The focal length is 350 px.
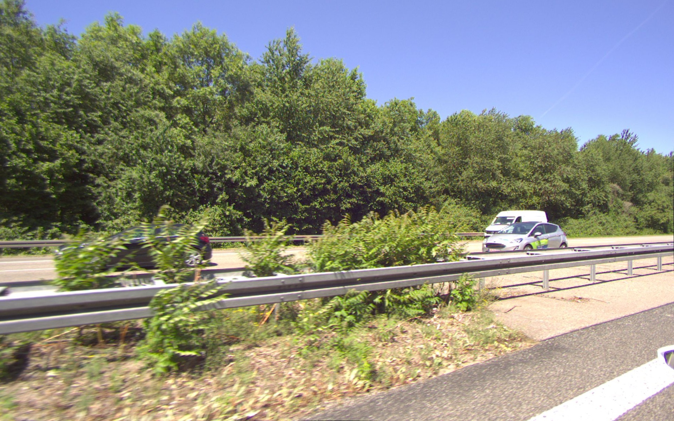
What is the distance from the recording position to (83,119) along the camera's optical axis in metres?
23.4

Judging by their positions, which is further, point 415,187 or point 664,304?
point 415,187

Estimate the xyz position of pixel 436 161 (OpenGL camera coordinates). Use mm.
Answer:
(12003, 6096, -42620)

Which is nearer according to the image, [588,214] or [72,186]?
[72,186]

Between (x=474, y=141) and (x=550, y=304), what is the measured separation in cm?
4065

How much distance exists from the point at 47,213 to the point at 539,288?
26.3m

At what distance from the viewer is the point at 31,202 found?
2036 cm

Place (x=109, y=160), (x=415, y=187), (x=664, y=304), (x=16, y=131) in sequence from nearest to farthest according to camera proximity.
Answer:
(x=664, y=304)
(x=16, y=131)
(x=109, y=160)
(x=415, y=187)

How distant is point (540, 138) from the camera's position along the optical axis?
51.4 m

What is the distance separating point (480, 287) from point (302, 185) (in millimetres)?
22748

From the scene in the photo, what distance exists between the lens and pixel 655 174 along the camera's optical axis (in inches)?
2958

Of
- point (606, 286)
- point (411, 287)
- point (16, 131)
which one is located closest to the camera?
point (411, 287)

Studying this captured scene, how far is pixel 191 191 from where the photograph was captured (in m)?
25.4

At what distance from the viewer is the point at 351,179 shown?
3063 cm

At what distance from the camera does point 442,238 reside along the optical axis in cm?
541

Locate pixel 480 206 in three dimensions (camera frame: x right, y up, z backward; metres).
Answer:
(18.14, 0.84, -44.62)

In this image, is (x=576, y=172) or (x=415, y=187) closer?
(x=415, y=187)

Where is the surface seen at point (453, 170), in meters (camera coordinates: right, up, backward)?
(13.71, 4.89, -41.63)

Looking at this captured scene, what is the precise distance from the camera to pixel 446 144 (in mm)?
43317

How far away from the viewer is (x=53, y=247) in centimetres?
365

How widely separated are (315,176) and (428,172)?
49.2 ft

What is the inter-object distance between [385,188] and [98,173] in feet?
72.5

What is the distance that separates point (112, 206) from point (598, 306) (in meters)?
24.9
